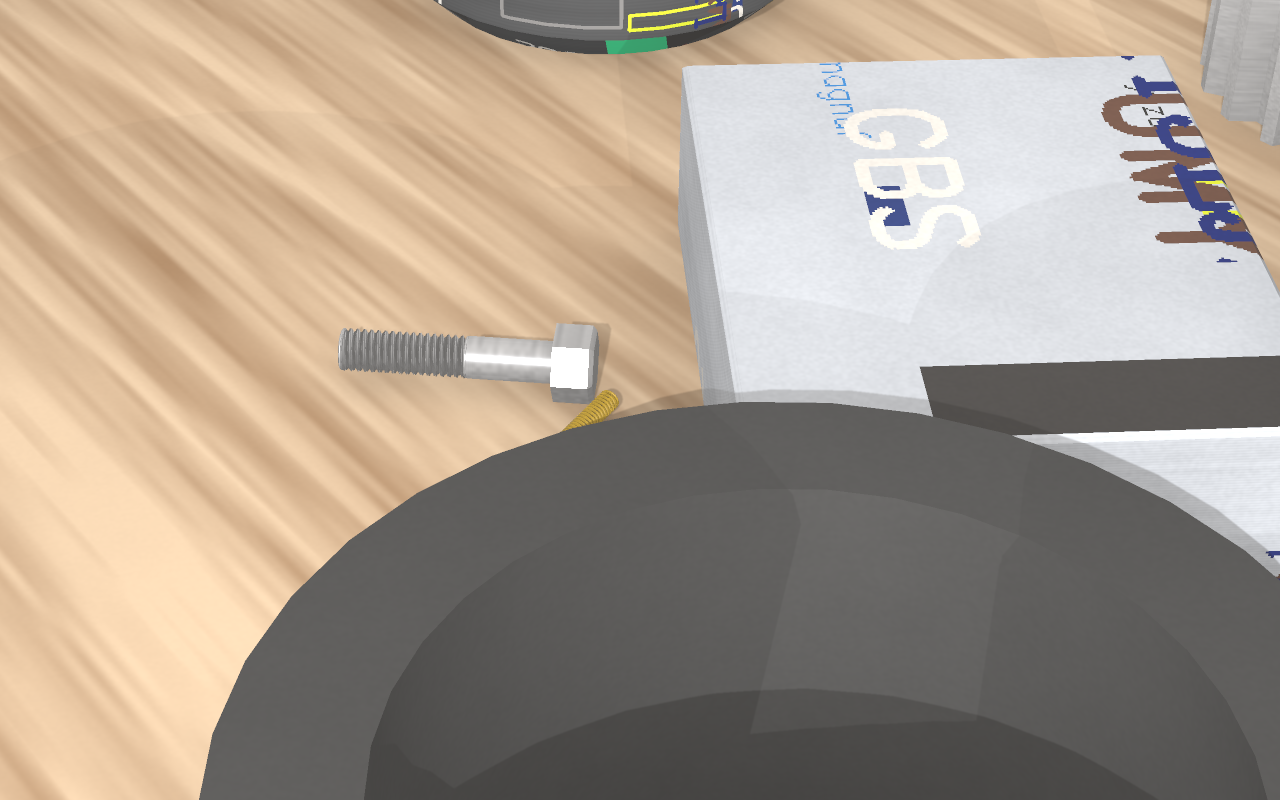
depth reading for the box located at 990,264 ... 11.3 inches
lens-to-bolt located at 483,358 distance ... 12.1 inches
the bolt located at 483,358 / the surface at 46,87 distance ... 4.4 inches
